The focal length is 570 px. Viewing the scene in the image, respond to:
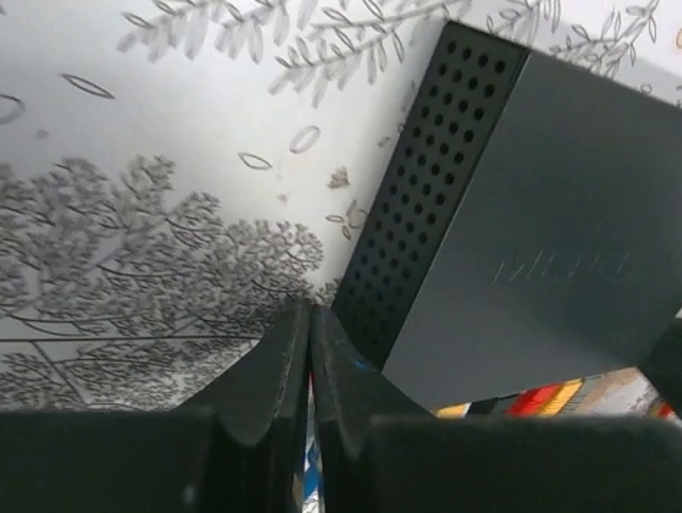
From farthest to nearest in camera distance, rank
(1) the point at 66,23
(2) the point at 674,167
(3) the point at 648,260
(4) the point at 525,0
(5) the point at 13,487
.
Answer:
(3) the point at 648,260, (2) the point at 674,167, (4) the point at 525,0, (1) the point at 66,23, (5) the point at 13,487

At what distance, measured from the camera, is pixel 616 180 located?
0.154 m

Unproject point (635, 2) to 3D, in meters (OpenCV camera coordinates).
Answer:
(0.081, -0.070, 0.157)

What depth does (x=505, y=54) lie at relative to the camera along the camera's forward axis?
0.116 meters

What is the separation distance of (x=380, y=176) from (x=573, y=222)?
0.055m

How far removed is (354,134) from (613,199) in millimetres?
79

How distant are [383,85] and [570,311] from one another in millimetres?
100

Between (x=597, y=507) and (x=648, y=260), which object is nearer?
(x=597, y=507)

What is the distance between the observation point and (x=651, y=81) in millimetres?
182

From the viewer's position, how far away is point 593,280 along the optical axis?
17.9 centimetres

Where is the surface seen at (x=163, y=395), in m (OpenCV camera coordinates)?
(-0.045, 0.035, 0.142)

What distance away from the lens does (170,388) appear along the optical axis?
0.142m

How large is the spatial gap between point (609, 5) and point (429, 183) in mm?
75

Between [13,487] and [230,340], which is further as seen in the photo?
[230,340]

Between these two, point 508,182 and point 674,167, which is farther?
point 674,167

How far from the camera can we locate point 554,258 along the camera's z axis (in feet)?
0.520

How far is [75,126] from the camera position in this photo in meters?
0.096

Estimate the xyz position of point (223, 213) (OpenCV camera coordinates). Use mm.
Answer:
(-26, -9, 122)

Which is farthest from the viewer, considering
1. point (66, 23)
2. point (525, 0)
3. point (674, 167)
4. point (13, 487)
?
point (674, 167)

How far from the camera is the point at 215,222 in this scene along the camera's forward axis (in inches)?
4.82

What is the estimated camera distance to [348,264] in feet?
0.501

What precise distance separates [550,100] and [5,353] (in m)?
0.126

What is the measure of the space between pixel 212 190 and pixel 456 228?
0.055 meters
